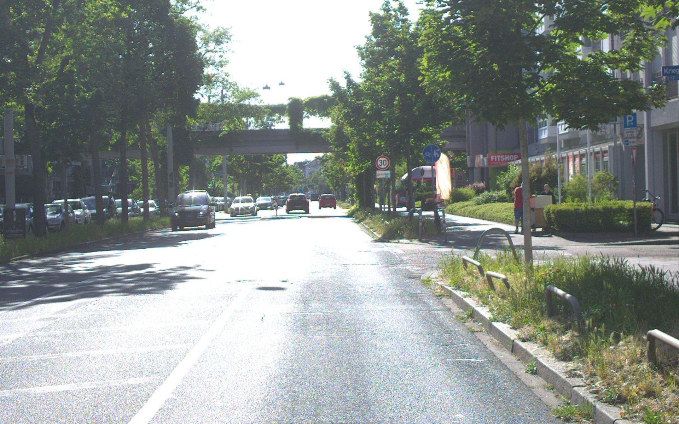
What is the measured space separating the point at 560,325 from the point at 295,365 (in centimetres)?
255

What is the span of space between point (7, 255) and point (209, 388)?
2280 centimetres

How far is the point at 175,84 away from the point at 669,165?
939 inches

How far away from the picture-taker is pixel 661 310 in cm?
1037

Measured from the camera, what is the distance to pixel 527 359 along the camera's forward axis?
1118 cm

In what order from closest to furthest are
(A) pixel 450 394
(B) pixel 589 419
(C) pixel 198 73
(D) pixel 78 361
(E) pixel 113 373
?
(B) pixel 589 419 → (A) pixel 450 394 → (E) pixel 113 373 → (D) pixel 78 361 → (C) pixel 198 73

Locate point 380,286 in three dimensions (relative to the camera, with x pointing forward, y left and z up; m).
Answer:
(19.45, -0.70, -1.25)

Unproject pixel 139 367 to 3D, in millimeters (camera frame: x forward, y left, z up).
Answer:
(10565, 1724, -1390)

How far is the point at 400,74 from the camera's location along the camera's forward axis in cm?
4147

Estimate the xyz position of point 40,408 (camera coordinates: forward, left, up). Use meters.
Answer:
(8.64, 2.12, -1.43)

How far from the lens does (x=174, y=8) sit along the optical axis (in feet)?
179

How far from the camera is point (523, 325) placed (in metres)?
12.4

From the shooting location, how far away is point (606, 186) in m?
43.2

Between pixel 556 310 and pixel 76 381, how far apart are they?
512 cm

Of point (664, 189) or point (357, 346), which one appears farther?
point (664, 189)

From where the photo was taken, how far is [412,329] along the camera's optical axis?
44.6ft

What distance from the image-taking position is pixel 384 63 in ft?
132

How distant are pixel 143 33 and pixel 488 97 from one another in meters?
36.3

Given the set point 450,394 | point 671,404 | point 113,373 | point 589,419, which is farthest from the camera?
point 113,373

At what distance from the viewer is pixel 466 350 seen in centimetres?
1183

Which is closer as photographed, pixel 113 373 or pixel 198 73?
pixel 113 373

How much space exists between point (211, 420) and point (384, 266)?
1596 centimetres

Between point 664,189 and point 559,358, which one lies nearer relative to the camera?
point 559,358
